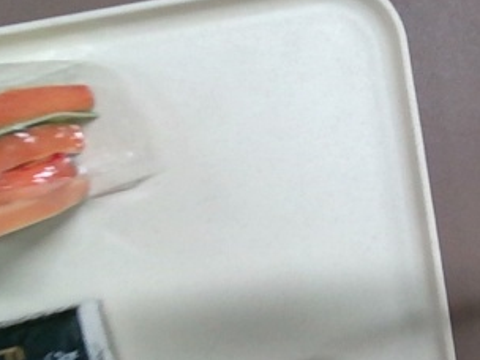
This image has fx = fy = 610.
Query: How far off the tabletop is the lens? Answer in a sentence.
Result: It's 10.7 inches up.
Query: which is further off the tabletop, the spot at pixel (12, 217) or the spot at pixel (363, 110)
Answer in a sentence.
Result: The spot at pixel (12, 217) is higher.
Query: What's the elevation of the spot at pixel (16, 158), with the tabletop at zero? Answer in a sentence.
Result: It's 1.7 inches up.
